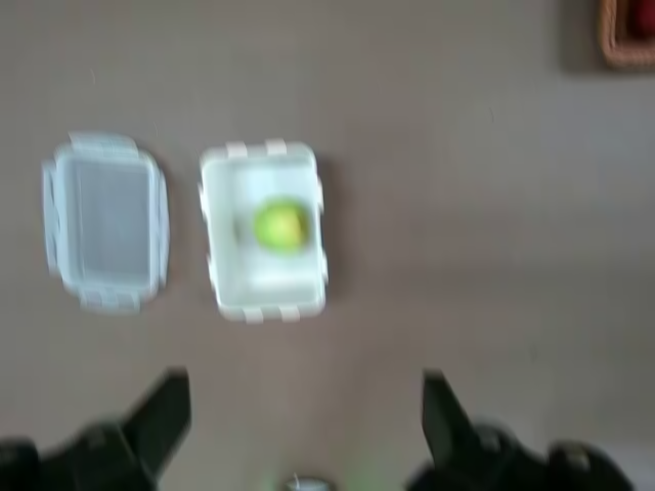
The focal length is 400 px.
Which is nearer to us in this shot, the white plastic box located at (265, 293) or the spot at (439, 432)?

the spot at (439, 432)

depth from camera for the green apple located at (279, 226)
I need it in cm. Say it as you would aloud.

fifty-six centimetres

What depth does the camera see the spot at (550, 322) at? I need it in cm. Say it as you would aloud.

sixty-five centimetres

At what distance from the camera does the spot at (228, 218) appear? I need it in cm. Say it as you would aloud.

sixty-one centimetres

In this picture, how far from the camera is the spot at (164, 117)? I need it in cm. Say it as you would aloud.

sixty centimetres

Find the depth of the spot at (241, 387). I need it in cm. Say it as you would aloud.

sixty-nine centimetres

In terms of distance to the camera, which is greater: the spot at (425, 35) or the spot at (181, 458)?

the spot at (181, 458)

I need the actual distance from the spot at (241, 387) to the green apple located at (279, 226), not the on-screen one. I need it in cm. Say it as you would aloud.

thirty-one centimetres

